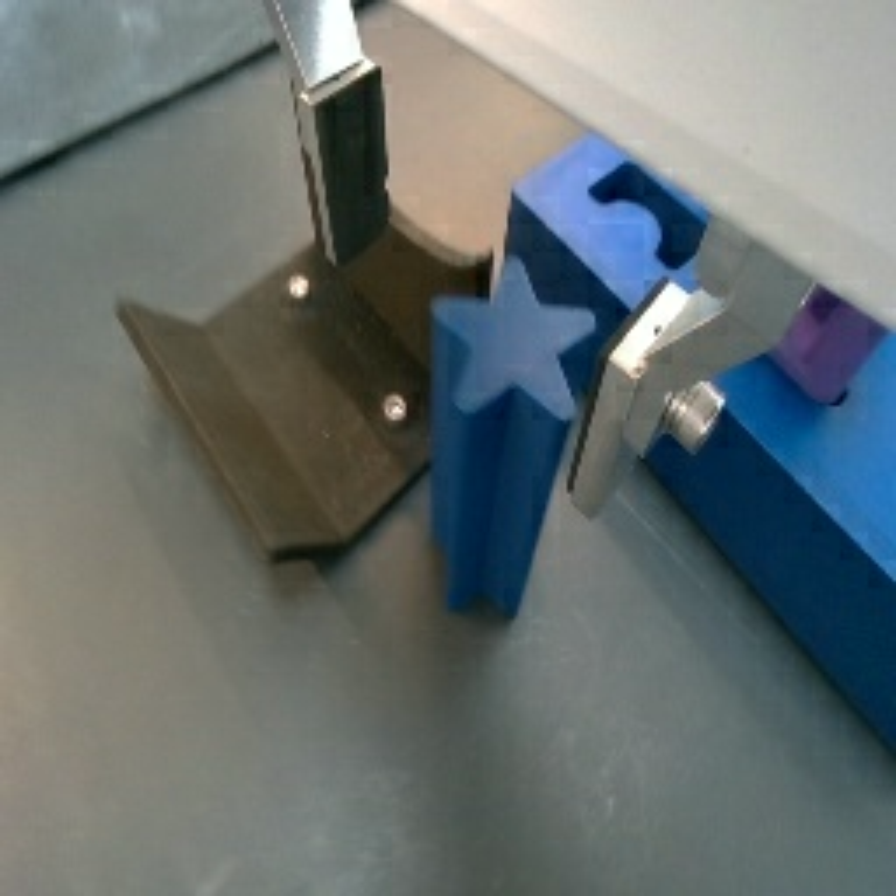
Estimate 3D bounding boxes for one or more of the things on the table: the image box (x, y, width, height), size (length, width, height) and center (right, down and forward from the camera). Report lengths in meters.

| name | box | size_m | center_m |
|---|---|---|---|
| blue star-shaped block | [434, 259, 161, 357] | [0.040, 0.039, 0.099] | [0.014, 0.008, 0.181] |

